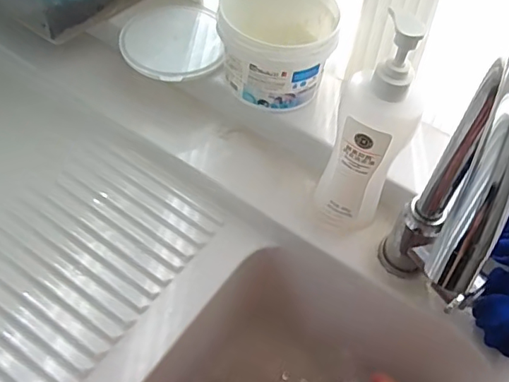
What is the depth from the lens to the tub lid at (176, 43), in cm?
60.5
